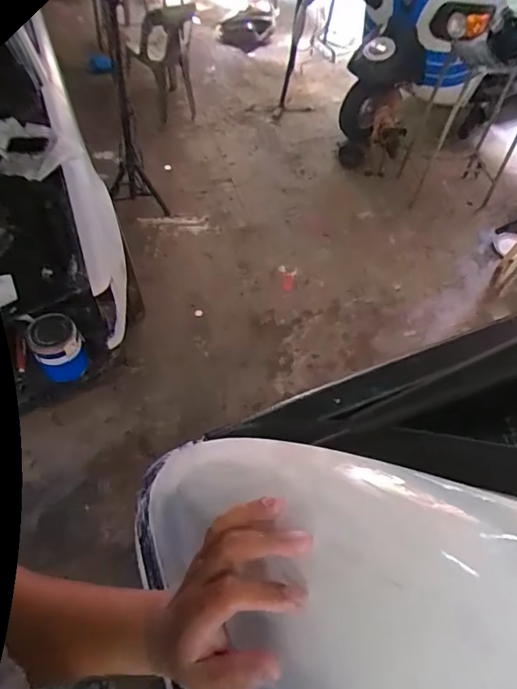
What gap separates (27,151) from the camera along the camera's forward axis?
206.3cm

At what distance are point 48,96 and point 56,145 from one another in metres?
0.42

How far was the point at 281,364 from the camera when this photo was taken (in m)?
2.38

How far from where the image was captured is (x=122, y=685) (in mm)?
1525

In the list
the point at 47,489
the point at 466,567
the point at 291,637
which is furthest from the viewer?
the point at 47,489

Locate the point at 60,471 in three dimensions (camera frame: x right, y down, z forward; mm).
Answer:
(-855, 552, 2064)

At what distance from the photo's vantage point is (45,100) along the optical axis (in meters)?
2.24

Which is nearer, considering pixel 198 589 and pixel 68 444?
pixel 198 589

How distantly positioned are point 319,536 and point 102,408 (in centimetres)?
209.5

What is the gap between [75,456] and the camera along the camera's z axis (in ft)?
7.17

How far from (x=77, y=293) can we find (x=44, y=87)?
118.6 centimetres

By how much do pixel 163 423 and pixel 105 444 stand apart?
0.937 feet

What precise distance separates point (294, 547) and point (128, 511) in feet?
6.02

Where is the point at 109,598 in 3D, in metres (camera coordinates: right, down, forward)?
(-0.126, 0.215, 0.403)

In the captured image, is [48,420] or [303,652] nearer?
[303,652]

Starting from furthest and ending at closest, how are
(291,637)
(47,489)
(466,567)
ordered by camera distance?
(47,489), (291,637), (466,567)

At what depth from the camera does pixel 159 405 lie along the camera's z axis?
7.381 ft

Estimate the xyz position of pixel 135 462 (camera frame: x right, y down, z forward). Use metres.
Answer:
(-0.554, 0.529, 2.140)

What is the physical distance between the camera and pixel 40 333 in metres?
1.74

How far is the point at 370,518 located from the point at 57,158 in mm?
2182

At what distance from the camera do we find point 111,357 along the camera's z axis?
1932 mm

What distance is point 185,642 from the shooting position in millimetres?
313
